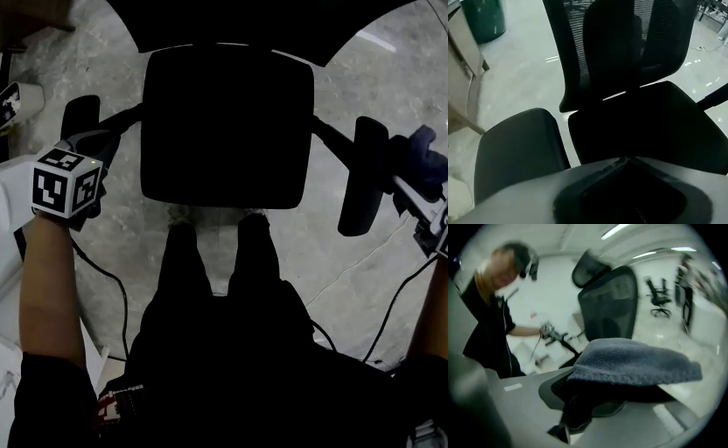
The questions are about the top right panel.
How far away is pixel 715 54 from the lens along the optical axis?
58.24 inches

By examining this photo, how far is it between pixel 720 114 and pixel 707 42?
203.8 cm

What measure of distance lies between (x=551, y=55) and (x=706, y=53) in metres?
2.436

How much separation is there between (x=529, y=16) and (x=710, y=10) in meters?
4.889

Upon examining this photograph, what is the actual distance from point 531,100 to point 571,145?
50.2cm

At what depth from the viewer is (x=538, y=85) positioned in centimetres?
116.4

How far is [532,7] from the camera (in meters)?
2.449

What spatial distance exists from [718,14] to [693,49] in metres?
2.743

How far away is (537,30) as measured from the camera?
5.765ft

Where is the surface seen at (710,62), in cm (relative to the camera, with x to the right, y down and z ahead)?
(182.4, -73.1, 132.6)

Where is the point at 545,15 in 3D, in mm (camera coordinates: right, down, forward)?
(-881, -1729, 2096)

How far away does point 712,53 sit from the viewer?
1.486 meters

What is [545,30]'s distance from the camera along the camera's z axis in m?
1.743

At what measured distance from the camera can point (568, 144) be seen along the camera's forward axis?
0.881m

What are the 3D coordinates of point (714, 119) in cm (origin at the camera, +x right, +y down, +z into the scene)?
(114.6, 11.4, 85.1)

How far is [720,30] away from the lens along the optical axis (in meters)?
1.824

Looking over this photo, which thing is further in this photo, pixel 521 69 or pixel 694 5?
pixel 521 69

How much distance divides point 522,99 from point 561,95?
32.3cm

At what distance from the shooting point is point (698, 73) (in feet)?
3.914
